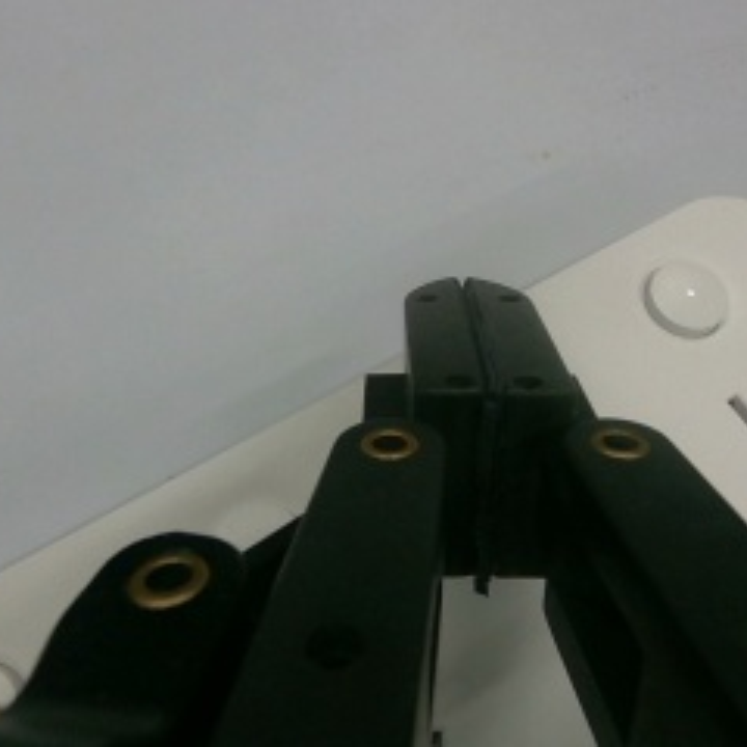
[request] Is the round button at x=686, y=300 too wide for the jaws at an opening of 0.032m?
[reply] No.
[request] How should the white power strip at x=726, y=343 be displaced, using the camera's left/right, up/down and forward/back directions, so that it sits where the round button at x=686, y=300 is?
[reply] 0.007m left, 0.008m up, 0.002m forward.
